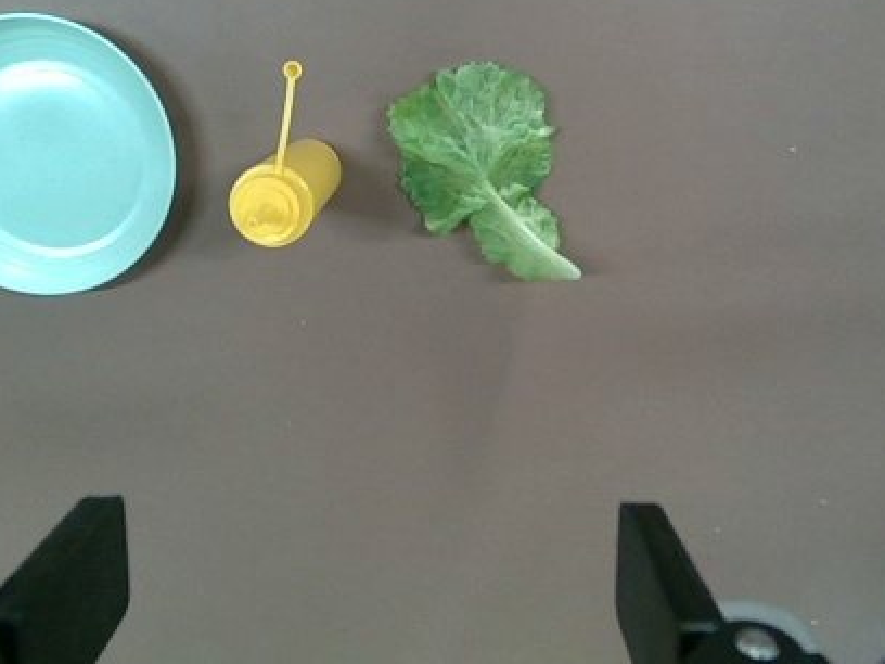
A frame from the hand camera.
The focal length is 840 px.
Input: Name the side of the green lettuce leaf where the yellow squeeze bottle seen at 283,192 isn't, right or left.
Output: right
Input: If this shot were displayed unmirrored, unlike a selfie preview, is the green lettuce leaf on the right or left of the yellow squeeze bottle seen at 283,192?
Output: right
